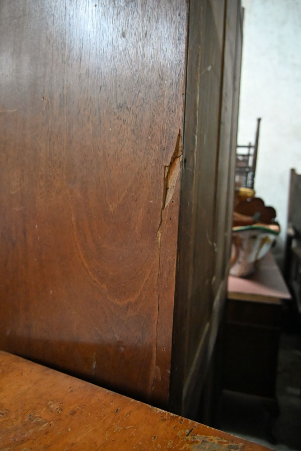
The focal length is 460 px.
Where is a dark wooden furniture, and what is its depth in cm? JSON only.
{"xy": [253, 329], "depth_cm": 221.0}
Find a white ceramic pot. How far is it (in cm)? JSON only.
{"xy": [250, 246], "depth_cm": 225.1}
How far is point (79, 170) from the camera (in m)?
1.086
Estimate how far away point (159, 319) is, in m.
1.060
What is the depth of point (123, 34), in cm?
103.5
